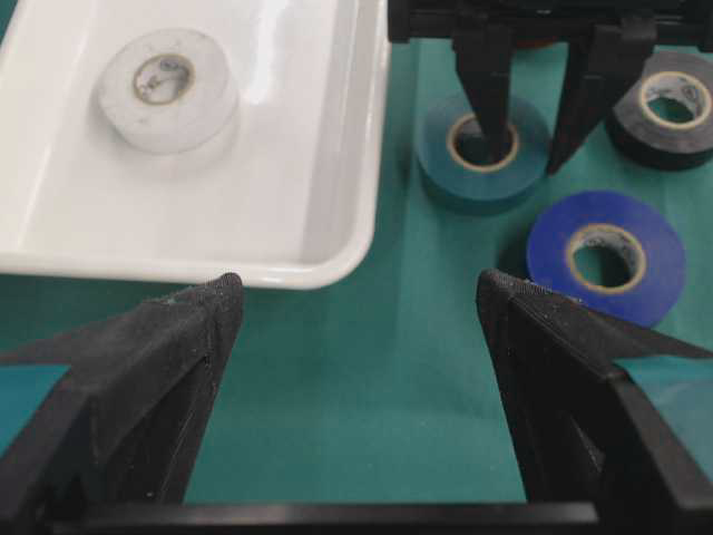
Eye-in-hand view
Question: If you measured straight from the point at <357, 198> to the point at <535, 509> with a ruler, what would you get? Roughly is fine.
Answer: I'd say 27 centimetres.

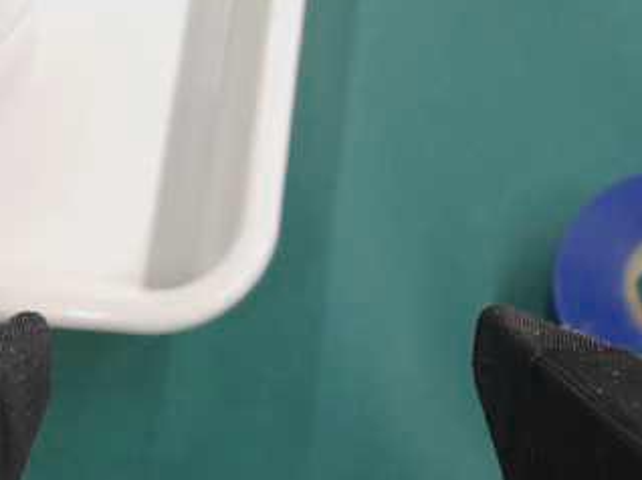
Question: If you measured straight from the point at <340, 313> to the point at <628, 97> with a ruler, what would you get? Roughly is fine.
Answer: I'd say 11 centimetres.

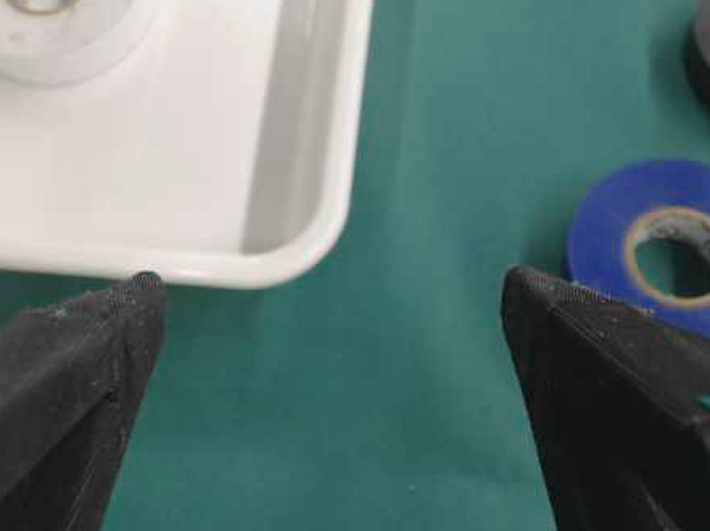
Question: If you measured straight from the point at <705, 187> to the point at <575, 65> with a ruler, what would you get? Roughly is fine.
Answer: I'd say 7 centimetres.

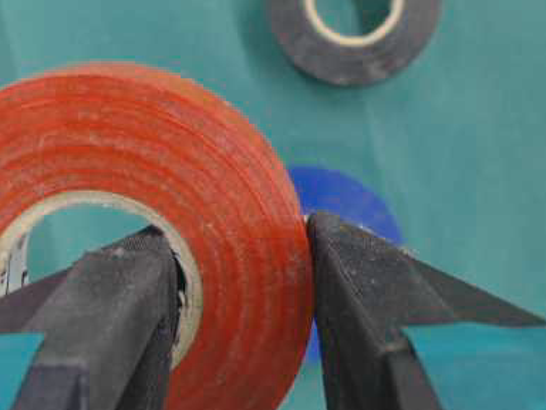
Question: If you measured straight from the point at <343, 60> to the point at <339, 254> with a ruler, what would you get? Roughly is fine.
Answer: I'd say 22 centimetres.

